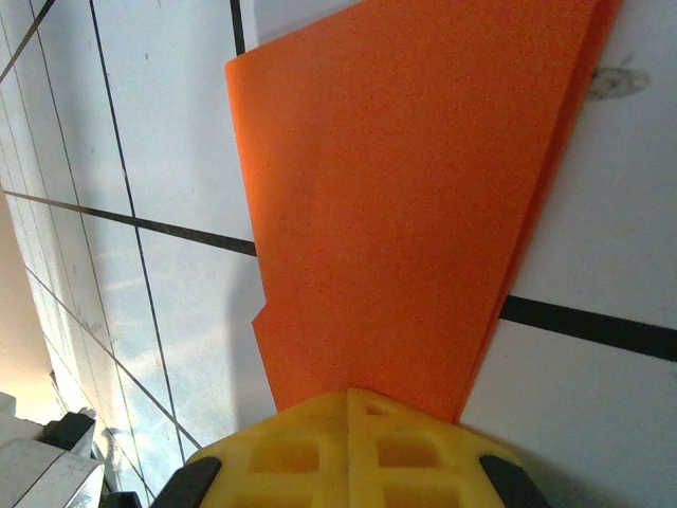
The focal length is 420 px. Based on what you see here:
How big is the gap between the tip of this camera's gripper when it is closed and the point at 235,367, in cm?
5.7

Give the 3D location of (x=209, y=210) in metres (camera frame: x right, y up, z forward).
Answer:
(-0.038, 0.014, 0.124)

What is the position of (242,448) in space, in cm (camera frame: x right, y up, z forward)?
(-1.5, -3.0, 6.7)

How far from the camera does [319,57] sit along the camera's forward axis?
7.6cm

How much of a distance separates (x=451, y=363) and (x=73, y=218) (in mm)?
278

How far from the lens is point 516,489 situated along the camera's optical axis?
0.181 ft

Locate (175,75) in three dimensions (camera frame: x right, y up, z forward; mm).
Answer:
(-47, 53, 120)

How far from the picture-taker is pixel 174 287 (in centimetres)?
16.1

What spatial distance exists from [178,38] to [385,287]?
3.63 inches

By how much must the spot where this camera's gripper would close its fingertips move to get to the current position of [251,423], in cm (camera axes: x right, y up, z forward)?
(-3.1, -2.1, 4.6)

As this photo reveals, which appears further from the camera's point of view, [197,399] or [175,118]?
[197,399]

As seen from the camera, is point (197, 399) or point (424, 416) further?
point (197, 399)

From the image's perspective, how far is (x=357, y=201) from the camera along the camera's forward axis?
77 millimetres

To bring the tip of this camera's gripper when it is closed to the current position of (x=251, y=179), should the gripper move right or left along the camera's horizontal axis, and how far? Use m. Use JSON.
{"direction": "left", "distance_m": 0.023}

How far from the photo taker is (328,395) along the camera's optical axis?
0.281 ft

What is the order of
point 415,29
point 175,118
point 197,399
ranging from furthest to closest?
point 197,399, point 175,118, point 415,29

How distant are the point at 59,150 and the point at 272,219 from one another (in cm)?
22.5

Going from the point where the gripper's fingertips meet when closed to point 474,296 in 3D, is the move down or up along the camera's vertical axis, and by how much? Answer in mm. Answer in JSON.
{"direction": "up", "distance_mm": 28}

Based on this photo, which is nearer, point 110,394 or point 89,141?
point 89,141

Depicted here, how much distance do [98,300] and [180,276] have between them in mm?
152

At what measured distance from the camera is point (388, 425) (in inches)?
2.87

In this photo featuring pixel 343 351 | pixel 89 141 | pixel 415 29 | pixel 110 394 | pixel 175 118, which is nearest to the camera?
pixel 415 29

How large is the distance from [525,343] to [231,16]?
0.300 feet

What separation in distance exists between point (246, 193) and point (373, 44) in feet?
0.165

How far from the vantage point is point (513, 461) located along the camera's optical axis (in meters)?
0.064

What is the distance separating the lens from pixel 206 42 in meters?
0.104

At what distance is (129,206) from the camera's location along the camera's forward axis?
178 millimetres
